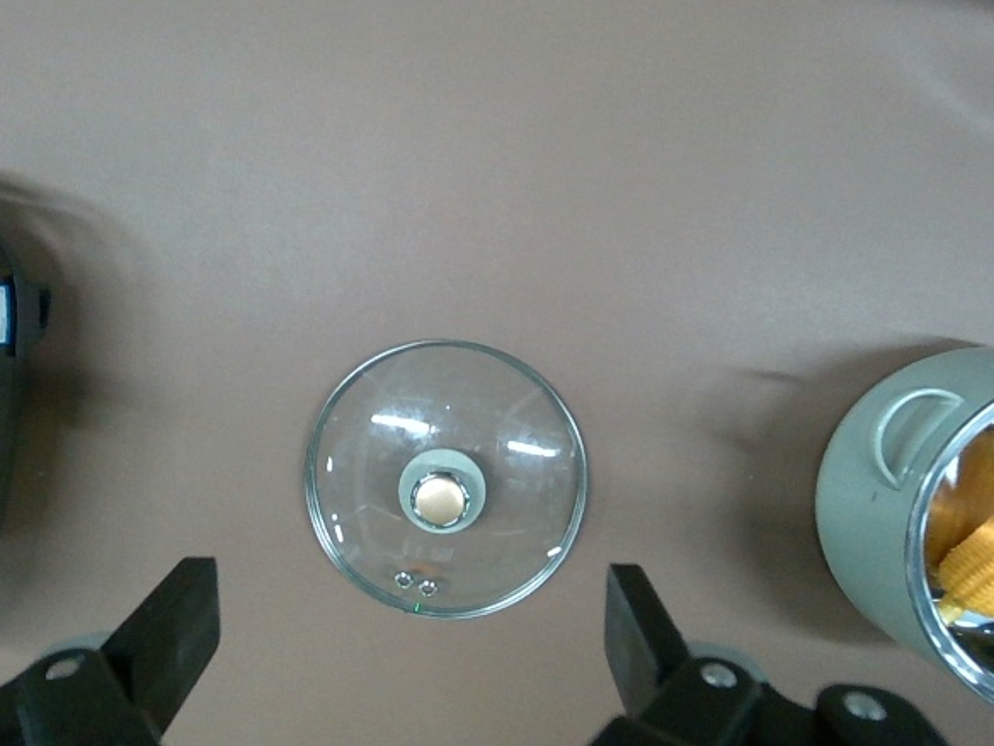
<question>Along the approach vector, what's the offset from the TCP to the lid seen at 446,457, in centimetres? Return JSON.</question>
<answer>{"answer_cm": 36.6}</answer>
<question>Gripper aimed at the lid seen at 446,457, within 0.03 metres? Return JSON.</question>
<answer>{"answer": false}</answer>
